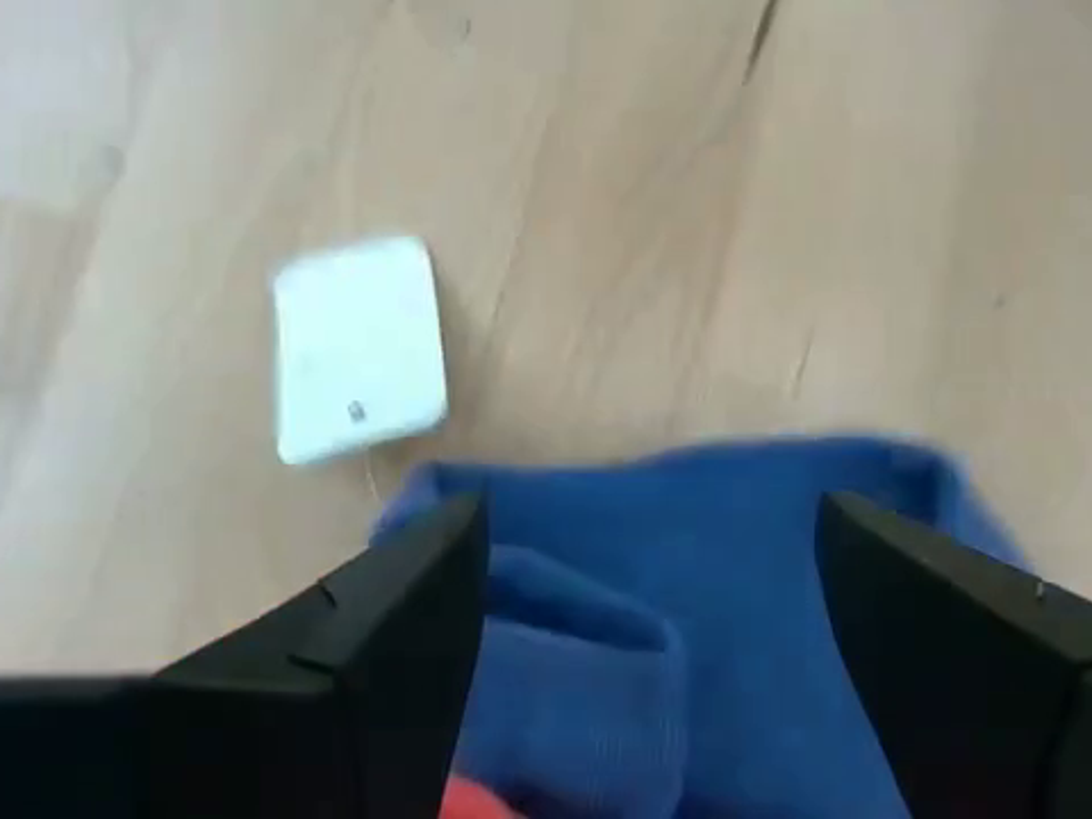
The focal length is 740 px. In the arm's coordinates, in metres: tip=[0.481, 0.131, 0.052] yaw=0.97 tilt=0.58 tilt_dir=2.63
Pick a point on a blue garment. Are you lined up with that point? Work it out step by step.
Blue garment: at (701, 638)
Where the gripper would land: (649, 547)
Gap right in the image ~ 0.010 m
Gap up in the image ~ -0.018 m
Image right, in the arm's axes = (cos(yaw), sin(yaw)) = (cos(0.97), sin(0.97)) = (0.565, 0.825)
Image up, in the arm's axes = (-sin(yaw), cos(yaw)) = (-0.825, 0.565)
Move = gap right * image right + gap up * image up = 0.010 * (0.565, 0.825) + (-0.018) * (-0.825, 0.565) = (0.020, -0.002) m
New position = tip + move = (0.481, 0.131) + (0.020, -0.002) = (0.501, 0.129) m
Distance to move = sqrt(0.020**2 + (-0.002)**2) = 0.02010 m
Lined up (within 0.02 m)? 0.02010 >= 0.02, so no
